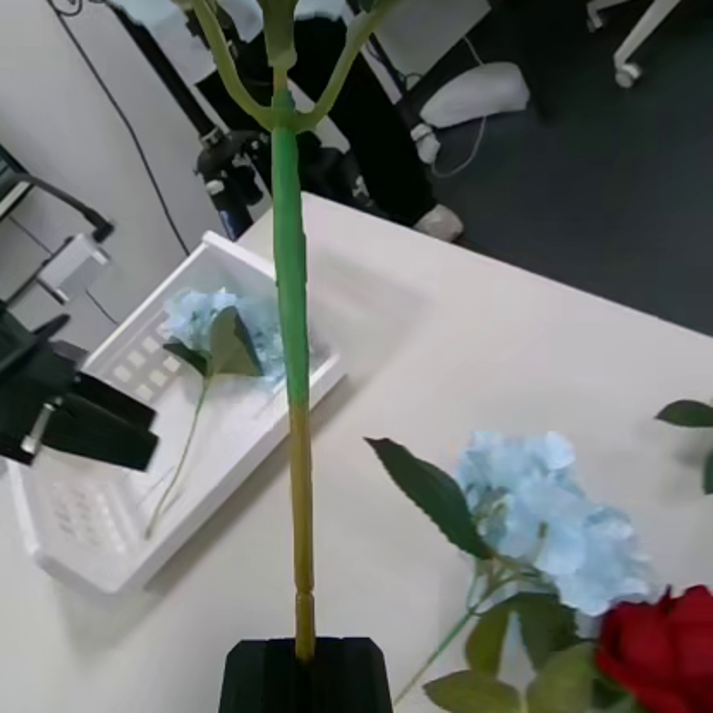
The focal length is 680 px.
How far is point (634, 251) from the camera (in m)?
1.55
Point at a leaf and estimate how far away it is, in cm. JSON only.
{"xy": [445, 502], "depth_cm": 40.2}
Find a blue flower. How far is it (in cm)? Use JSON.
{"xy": [533, 502], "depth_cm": 39.6}
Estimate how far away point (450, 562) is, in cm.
50.7
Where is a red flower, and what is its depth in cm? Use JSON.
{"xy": [669, 658], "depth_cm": 33.1}
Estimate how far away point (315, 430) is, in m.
0.69
